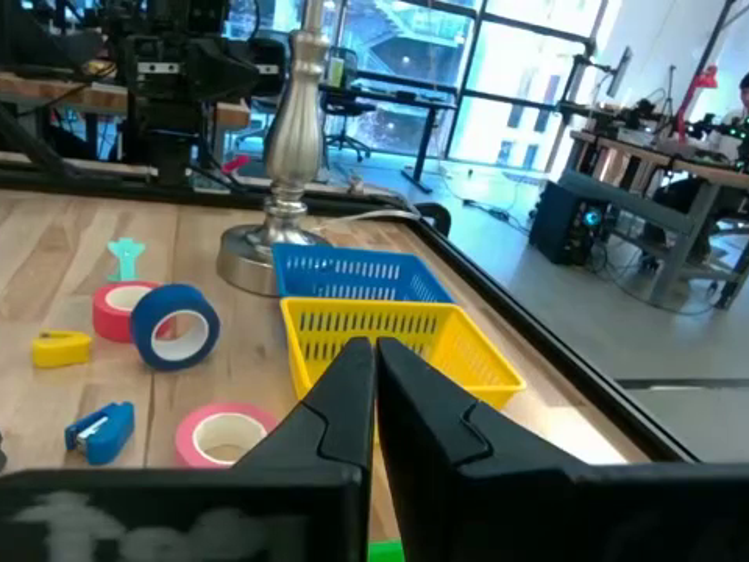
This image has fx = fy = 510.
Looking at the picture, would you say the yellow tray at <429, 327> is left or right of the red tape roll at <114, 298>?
right

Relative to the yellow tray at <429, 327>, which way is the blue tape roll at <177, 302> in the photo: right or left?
left

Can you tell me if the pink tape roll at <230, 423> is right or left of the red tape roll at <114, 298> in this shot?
right

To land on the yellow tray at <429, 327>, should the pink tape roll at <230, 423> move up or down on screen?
up

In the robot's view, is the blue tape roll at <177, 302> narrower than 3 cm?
no

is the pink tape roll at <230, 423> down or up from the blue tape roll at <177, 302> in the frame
down

